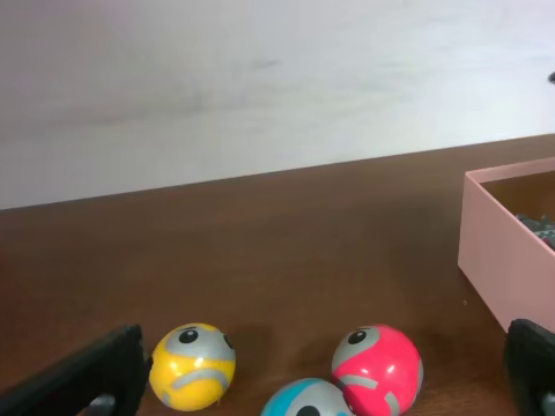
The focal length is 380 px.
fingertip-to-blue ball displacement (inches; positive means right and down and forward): -0.4, 4.3, 2.6
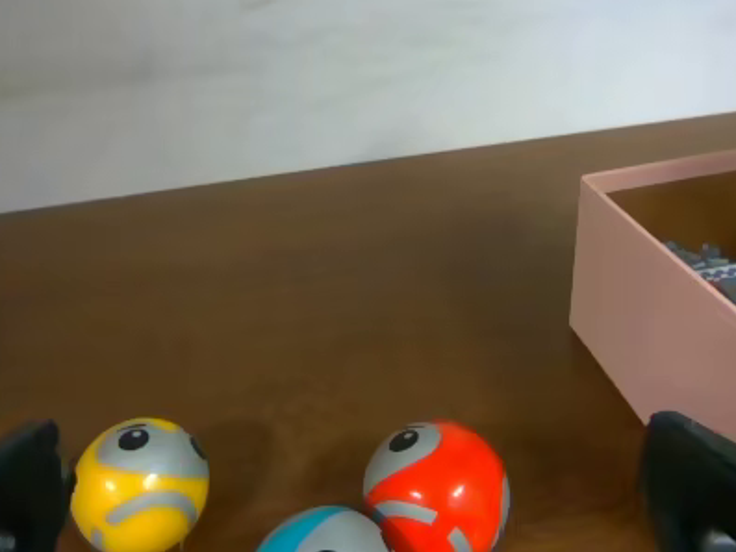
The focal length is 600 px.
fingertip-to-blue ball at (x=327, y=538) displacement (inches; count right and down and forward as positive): -0.4, 4.3, 2.6
